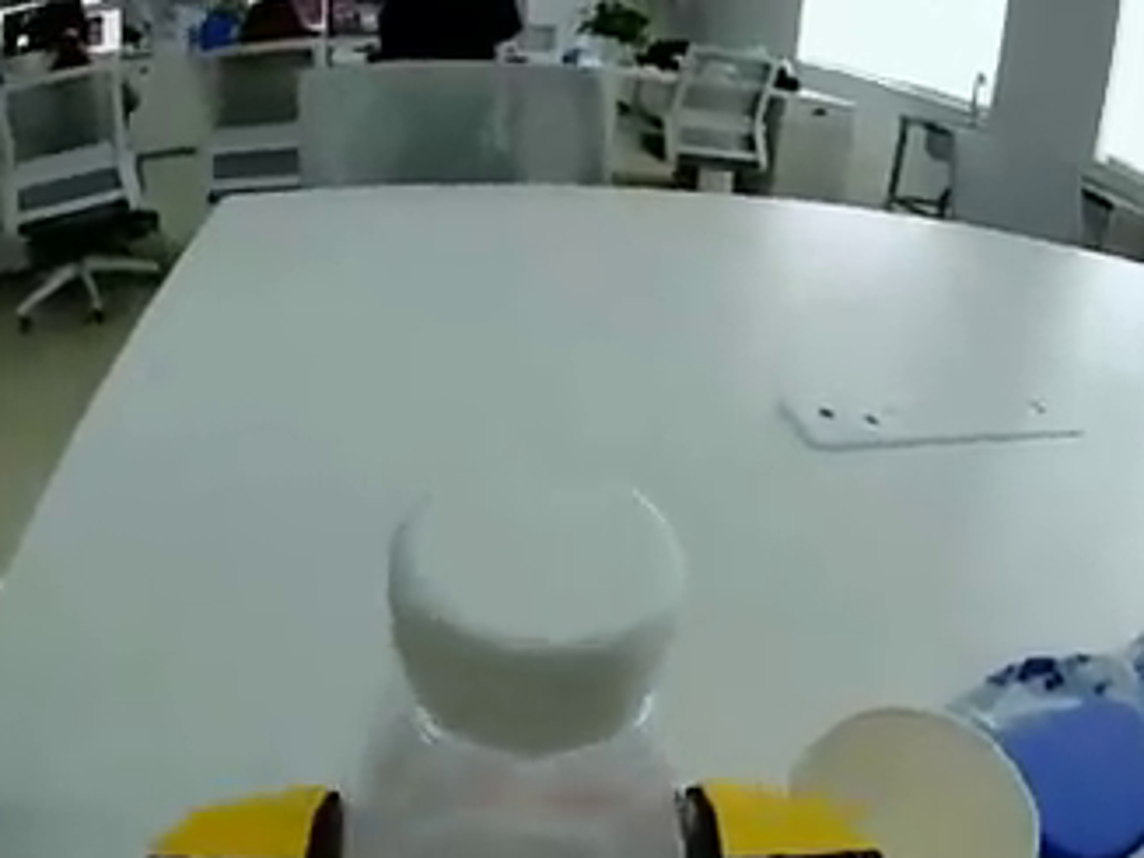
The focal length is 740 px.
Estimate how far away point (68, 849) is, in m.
0.19
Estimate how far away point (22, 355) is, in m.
2.04
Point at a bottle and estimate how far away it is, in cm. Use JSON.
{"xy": [512, 817], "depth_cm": 8.2}
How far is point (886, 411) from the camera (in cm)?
46.2
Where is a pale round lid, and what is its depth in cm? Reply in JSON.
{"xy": [537, 597], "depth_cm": 6.9}
